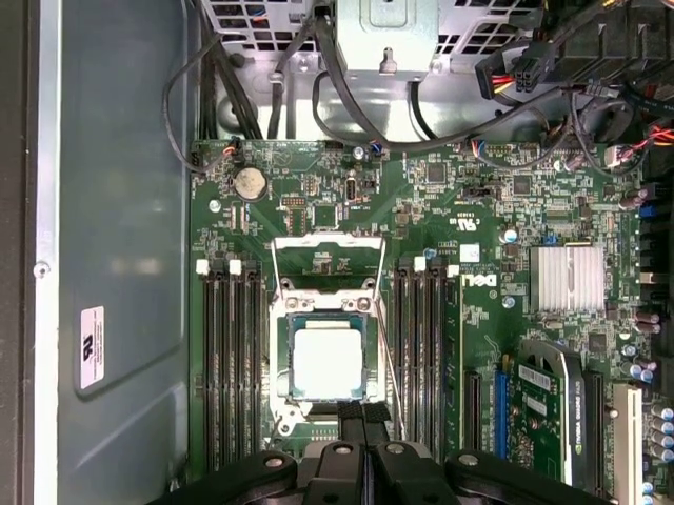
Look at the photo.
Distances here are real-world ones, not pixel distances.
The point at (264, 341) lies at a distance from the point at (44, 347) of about 15.7 centimetres.
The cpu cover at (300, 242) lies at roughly 27.2 centimetres from the camera.
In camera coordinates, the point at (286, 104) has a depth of 29.1 centimetres.
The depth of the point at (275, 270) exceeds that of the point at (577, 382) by 5.6 centimetres.
